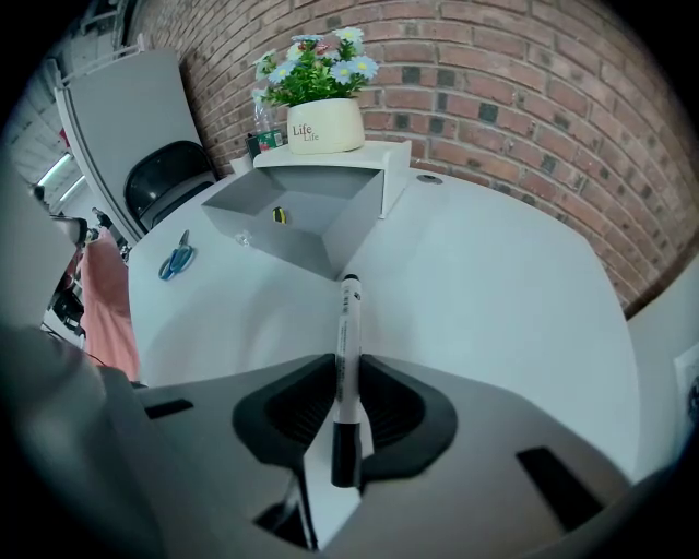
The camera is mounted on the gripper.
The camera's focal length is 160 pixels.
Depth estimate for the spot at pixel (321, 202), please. 0.241 m
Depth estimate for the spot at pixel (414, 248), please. 0.179 m
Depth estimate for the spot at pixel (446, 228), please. 0.201 m
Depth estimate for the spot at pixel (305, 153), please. 0.219 m
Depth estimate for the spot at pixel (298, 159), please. 0.208 m
